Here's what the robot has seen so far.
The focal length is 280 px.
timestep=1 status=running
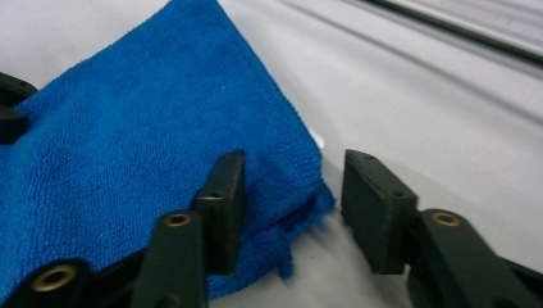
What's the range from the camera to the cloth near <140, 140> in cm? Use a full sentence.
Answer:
Measured from the camera, the cloth near <140, 140> is 12.4 cm away.
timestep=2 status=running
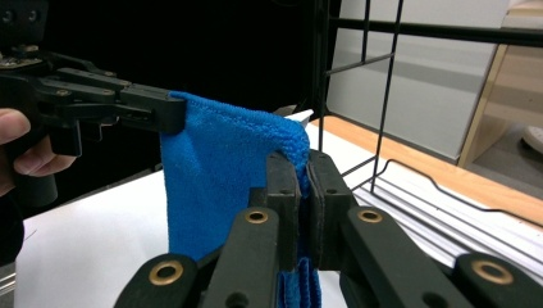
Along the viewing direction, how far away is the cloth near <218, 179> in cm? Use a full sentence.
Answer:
From the look of it, the cloth near <218, 179> is 17.0 cm from the camera.
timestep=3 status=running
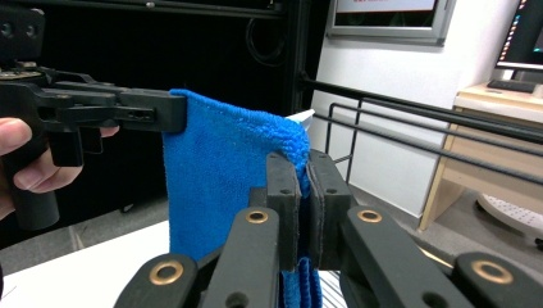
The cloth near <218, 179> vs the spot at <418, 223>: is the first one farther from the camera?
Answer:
No
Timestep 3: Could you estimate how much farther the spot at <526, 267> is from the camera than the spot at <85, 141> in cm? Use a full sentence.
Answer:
From the camera, the spot at <526, 267> is more distant than the spot at <85, 141> by 103.5 cm.
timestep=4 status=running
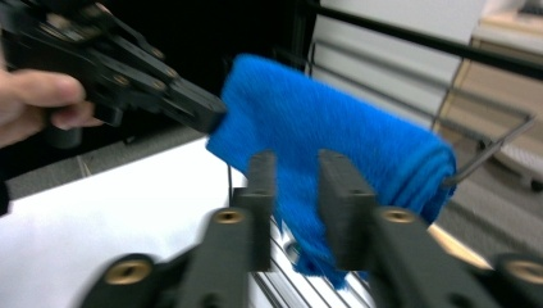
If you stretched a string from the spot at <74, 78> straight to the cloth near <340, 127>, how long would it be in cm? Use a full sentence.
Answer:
The spot at <74, 78> and the cloth near <340, 127> are 15.7 cm apart.
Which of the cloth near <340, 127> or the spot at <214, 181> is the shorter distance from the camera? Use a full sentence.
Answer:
Looking at the cloth near <340, 127> and the spot at <214, 181>, what sits nearer the lens is the cloth near <340, 127>.
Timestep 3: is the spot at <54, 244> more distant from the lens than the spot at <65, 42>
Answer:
Yes
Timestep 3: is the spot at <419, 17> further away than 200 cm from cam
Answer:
No
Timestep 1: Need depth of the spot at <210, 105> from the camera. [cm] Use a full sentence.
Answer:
From where the picture was taken, the spot at <210, 105> is about 12.6 cm away.
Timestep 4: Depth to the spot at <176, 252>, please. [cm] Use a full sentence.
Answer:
The spot at <176, 252> is at a depth of 37.8 cm.
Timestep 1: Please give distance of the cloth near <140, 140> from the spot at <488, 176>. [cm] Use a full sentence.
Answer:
Measured in 3D, the distance from the cloth near <140, 140> to the spot at <488, 176> is 14.3 cm.
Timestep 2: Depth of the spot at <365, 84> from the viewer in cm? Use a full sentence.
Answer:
The range from the camera to the spot at <365, 84> is 151.2 cm.
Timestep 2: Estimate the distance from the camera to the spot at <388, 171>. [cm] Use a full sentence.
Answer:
From where the picture was taken, the spot at <388, 171> is about 43.4 cm away.
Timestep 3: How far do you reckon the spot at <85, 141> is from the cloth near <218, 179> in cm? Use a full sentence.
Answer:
Measured point to point, the spot at <85, 141> and the cloth near <218, 179> are 10.9 cm apart.
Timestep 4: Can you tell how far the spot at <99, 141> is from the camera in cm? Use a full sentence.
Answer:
The spot at <99, 141> sits 142.6 cm from the camera.
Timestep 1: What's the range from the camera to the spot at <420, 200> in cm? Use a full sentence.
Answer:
The spot at <420, 200> appears at a camera distance of 10.4 cm.
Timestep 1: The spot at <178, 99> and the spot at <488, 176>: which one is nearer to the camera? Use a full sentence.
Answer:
Looking at the spot at <178, 99> and the spot at <488, 176>, what sits nearer the lens is the spot at <488, 176>.
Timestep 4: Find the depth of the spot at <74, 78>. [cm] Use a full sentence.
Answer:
Looking through the camera, the spot at <74, 78> is about 16.4 cm away.
